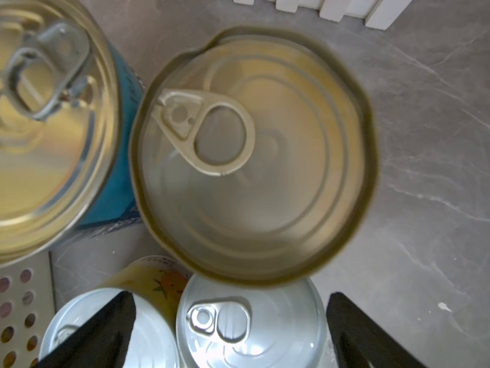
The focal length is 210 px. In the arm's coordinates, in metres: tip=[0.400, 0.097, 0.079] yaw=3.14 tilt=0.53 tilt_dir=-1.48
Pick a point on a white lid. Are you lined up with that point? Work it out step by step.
White lid: at (251, 322)
Where the gripper would land: (228, 291)
Gap right in the picture ≈ 0.012 m
Gap up in the picture ≈ -0.015 m
Picture right, in the arm's axes = (cos(yaw), sin(yaw)) = (cos(3.14), sin(3.14)) = (-1.000, 0.002)
Picture up, in the arm's axes = (-sin(yaw), cos(yaw)) = (-0.002, -1.000)
Move = gap right · picture right + gap up · picture up = 0.012 · (-1.000, 0.002) + (-0.015) · (-0.002, -1.000) = (-0.012, 0.015) m
Target = tip + move = (0.400, 0.097) + (-0.012, 0.015) = (0.388, 0.112) m
Distance to move = √((-0.012)² + 0.015²) = 0.019 m
Lined up (within 0.02 m)? 0.019 < 0.02, so yes
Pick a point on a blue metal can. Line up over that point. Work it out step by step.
Blue metal can: at (13, 127)
Where the gripper would land: (228, 291)
Gap right in the picture ≈ -0.065 m
Gap up in the picture ≈ 0.065 m
Picture right, in the arm's axes = (cos(yaw), sin(yaw)) = (cos(3.14), sin(3.14)) = (-1.000, 0.002)
Picture up, in the arm's axes = (-sin(yaw), cos(yaw)) = (-0.002, -1.000)
Move = gap right · picture right + gap up · picture up = -0.065 · (-1.000, 0.002) + 0.065 · (-0.002, -1.000) = (0.065, -0.065) m
Target = tip + move = (0.400, 0.097) + (0.065, -0.065) = (0.465, 0.032) m
Distance to move = √(0.065² + (-0.065)²) = 0.092 m
Lined up before moving (within 0.02 m)? 0.092 ≥ 0.02, so no
